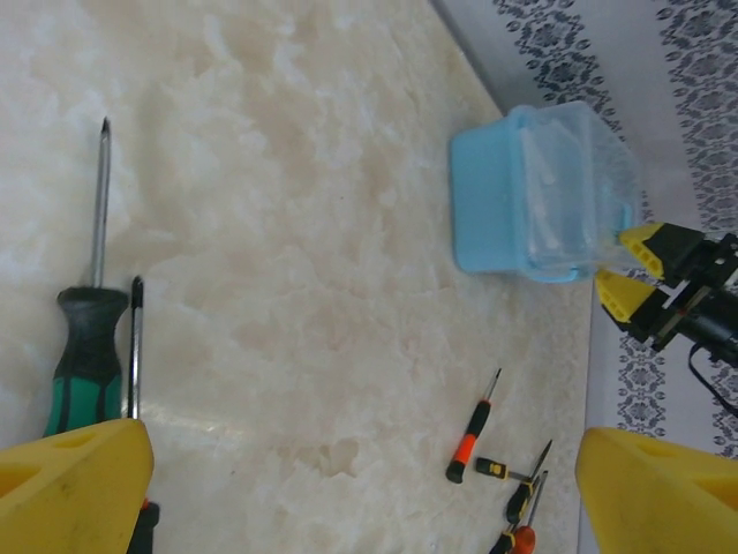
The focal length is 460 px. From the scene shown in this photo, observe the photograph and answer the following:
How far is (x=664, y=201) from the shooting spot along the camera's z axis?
0.73 metres

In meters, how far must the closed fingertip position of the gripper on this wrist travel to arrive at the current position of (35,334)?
0.17

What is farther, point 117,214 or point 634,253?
point 634,253

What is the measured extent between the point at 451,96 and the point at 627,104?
0.861 ft

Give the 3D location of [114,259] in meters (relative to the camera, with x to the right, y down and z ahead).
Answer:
(-0.116, -0.010, 0.212)

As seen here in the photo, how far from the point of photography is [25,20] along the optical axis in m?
0.19

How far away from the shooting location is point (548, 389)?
2.077 feet

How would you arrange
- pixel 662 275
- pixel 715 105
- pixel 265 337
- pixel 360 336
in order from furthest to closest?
pixel 715 105 > pixel 662 275 > pixel 360 336 > pixel 265 337

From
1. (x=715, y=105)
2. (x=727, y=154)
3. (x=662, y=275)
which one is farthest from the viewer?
(x=727, y=154)

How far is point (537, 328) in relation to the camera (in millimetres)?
615

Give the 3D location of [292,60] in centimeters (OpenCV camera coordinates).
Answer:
(-4.6, -14.7, 30.2)

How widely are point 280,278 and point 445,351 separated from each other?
206mm

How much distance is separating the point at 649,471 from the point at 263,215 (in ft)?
0.80

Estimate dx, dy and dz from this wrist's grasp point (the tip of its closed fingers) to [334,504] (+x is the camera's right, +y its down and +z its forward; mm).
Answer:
(-19, 120, 216)

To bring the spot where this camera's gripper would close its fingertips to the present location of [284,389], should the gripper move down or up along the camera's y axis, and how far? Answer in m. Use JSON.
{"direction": "down", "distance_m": 0.034}

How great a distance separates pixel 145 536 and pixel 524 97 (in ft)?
1.99

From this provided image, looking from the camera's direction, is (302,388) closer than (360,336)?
Yes

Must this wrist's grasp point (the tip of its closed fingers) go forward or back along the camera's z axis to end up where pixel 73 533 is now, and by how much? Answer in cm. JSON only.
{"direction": "back", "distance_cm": 2.3}

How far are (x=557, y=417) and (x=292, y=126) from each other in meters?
0.57

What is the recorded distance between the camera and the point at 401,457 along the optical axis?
1.211 feet

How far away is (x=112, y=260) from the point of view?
0.21m

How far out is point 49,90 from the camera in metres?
0.20

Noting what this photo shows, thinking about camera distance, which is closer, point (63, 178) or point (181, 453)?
point (63, 178)

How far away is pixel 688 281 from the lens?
422 millimetres

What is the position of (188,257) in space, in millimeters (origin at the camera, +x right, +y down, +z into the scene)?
(-91, -12, 240)

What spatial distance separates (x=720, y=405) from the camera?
0.70 m

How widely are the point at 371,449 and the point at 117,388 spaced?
20.6 centimetres
